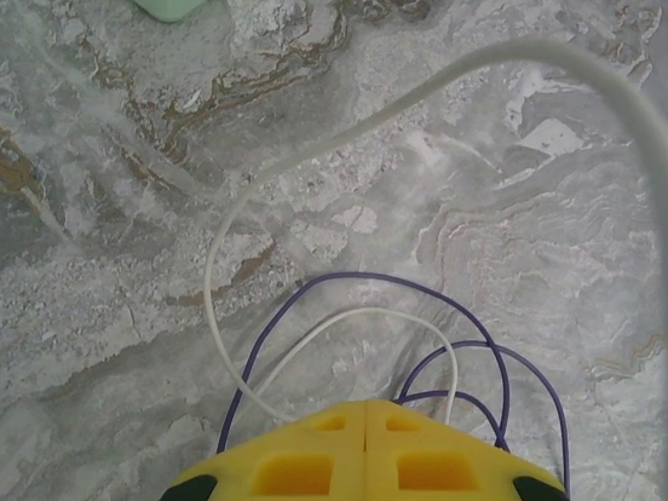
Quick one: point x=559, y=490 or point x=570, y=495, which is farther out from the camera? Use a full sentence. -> Between point x=570, y=495 and point x=559, y=490, the one lying at greater depth is point x=570, y=495.
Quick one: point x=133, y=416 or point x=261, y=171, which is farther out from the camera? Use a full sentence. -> Between point x=261, y=171 and point x=133, y=416, the one lying at greater depth is point x=261, y=171.
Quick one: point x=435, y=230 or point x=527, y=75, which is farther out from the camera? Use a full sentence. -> Between point x=527, y=75 and point x=435, y=230, the one lying at greater depth is point x=527, y=75.
